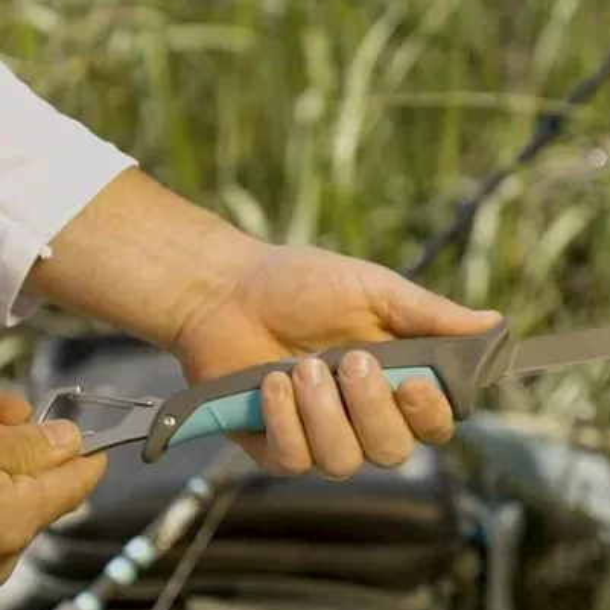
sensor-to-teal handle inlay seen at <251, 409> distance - 925 mm.
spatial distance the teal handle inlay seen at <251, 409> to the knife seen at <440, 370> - 84 mm.
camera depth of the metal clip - 928 mm.
